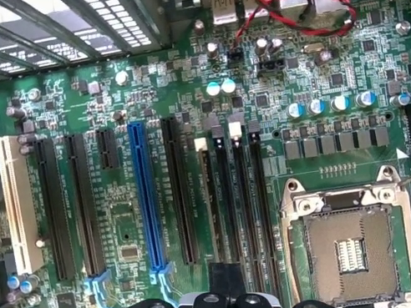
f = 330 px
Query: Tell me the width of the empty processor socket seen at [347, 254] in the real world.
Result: About 0.049 meters across.
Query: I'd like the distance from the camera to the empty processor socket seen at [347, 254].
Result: Depth: 0.198 meters.
